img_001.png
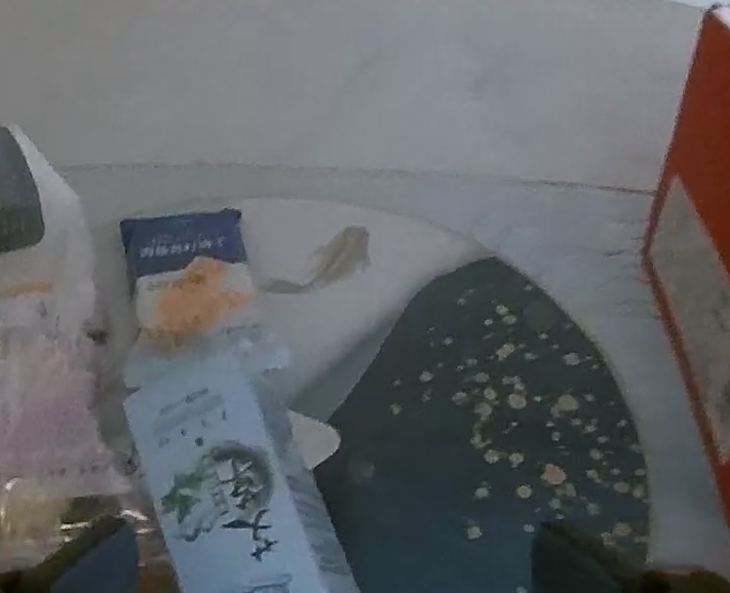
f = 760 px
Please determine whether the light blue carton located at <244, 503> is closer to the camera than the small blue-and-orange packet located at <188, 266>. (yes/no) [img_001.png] Yes.
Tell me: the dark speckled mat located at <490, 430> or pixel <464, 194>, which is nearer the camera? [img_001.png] The dark speckled mat located at <490, 430>.
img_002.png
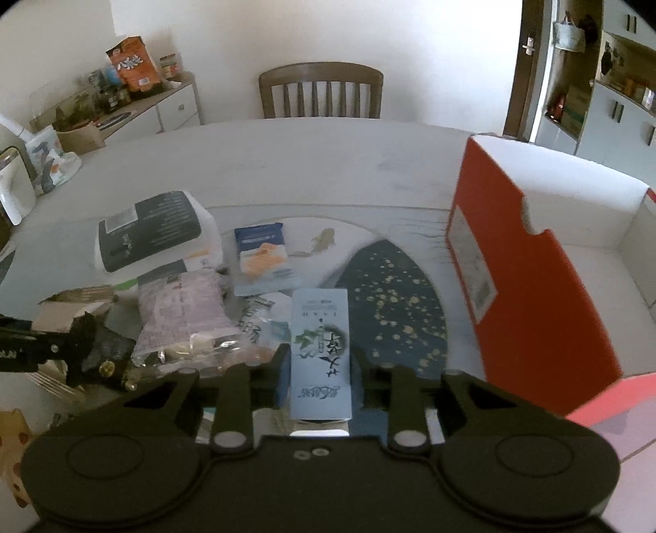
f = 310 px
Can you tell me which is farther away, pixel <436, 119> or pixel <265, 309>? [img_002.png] Pixel <436, 119>.
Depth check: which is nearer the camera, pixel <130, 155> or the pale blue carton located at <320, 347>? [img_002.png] The pale blue carton located at <320, 347>.
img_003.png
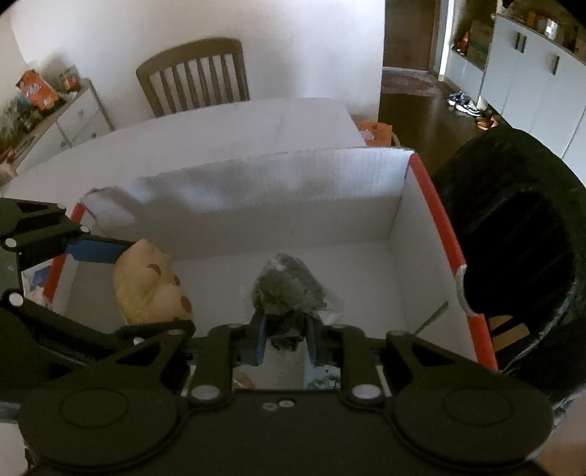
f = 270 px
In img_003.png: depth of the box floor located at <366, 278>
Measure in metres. 0.237 meters.
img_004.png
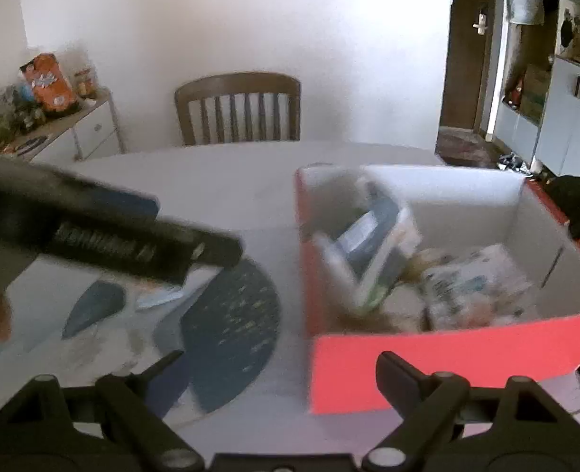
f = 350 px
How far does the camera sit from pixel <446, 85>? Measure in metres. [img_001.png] 0.399 meters.
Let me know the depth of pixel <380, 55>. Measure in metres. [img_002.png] 0.882 meters.
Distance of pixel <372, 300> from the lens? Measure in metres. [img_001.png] 0.272 meters.
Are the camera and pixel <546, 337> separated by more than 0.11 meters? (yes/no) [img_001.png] Yes.
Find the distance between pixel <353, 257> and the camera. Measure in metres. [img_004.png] 0.264 meters.
